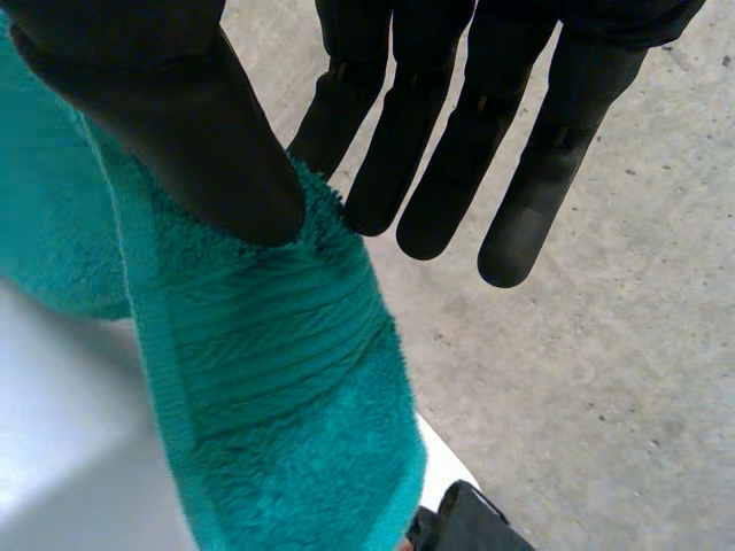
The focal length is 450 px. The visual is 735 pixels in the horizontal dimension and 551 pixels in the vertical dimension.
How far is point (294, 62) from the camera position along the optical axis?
67.5 centimetres

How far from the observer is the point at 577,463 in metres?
0.653

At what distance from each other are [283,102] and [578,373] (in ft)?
1.927

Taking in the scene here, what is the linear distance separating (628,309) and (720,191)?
0.177 meters

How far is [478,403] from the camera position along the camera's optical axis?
0.682 m

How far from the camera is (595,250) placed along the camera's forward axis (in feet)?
1.959

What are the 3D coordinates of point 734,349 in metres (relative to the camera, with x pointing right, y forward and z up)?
(0.469, 0.567, -0.099)

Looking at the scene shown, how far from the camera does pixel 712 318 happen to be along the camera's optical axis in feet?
1.864

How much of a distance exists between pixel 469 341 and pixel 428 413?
0.445ft

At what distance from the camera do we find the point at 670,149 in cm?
55.1

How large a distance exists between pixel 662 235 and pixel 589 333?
155 millimetres

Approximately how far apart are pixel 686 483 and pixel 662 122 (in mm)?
484

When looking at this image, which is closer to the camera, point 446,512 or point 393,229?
point 446,512

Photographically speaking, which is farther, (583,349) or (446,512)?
(583,349)

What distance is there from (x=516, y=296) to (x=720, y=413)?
297mm

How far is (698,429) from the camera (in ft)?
1.954

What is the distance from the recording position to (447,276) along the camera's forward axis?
663 mm

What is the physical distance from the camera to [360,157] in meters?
0.670

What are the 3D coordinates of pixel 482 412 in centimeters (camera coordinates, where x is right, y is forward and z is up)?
(18.0, 68.2, -21.3)

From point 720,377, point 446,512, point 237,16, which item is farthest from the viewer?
point 237,16

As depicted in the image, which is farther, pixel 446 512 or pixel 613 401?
pixel 613 401

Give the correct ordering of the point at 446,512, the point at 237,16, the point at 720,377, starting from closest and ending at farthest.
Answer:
the point at 446,512 → the point at 720,377 → the point at 237,16

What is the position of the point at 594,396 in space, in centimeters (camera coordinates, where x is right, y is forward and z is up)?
(32.3, 63.0, -17.5)
